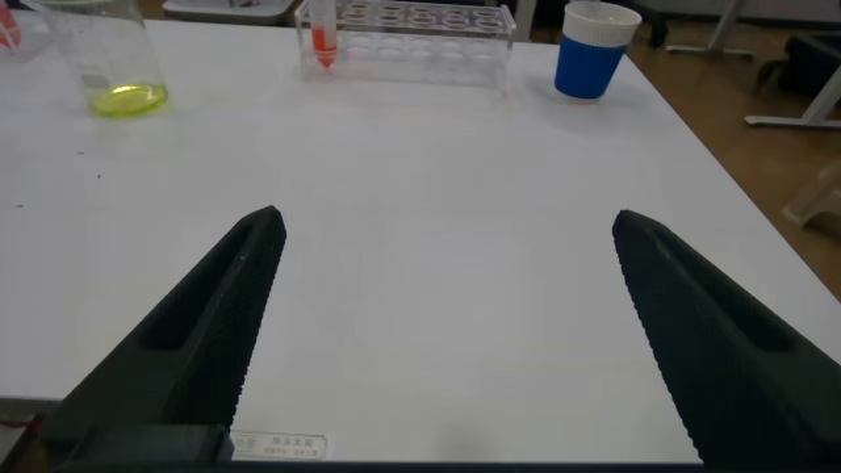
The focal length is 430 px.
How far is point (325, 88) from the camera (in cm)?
49.3
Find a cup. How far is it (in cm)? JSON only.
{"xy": [599, 24], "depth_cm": 42.7}
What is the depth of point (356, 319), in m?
0.266
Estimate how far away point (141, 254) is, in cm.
29.5
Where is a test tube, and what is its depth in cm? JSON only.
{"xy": [322, 20], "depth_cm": 45.9}
